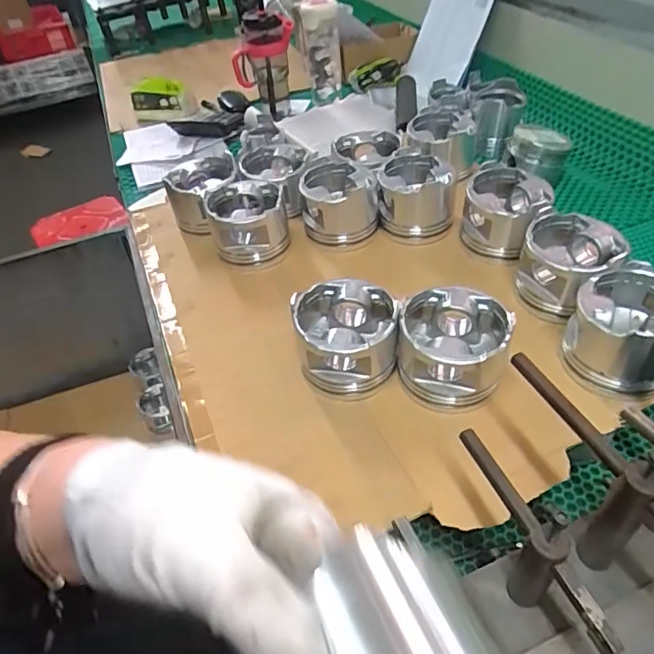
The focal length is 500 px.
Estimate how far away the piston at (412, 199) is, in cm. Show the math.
Edge pixels: (410, 148), (410, 238)
True size ≈ 12.0 cm
Apparent size = 238 - 148 = 90 px
Distance from the camera = focal length * true size / apparent size = 500 * 12.0 / 90 = 66.7 cm
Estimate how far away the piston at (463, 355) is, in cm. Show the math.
Edge pixels: (456, 286), (456, 408)
True size ≈ 11.7 cm
Apparent size = 408 - 286 = 122 px
Distance from the camera = focal length * true size / apparent size = 500 * 11.7 / 122 = 48.0 cm
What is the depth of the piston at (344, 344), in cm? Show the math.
Edge pixels: (344, 279), (344, 395)
True size ≈ 11.6 cm
Apparent size = 395 - 279 = 116 px
Distance from the camera = focal length * true size / apparent size = 500 * 11.6 / 116 = 50.0 cm
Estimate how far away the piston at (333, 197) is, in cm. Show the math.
Edge pixels: (336, 159), (336, 246)
True size ≈ 11.4 cm
Apparent size = 246 - 159 = 87 px
Distance from the camera = focal length * true size / apparent size = 500 * 11.4 / 87 = 65.5 cm
